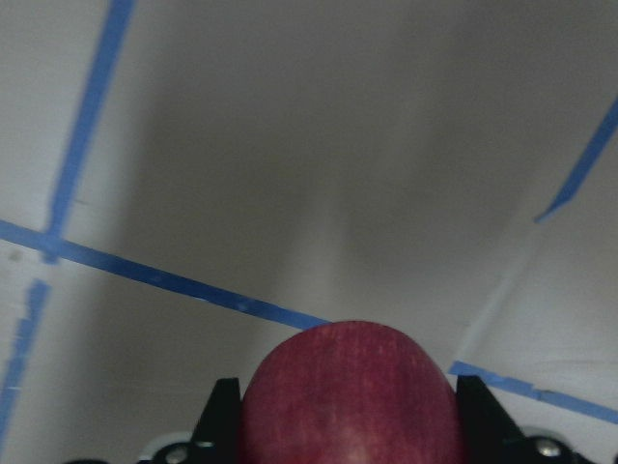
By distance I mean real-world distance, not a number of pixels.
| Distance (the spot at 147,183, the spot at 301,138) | 0.080 m |
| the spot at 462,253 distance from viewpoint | 0.249 m |
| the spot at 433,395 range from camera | 0.132 m |
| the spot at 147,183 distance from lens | 0.222 m |
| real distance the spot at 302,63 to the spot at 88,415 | 0.232 m |
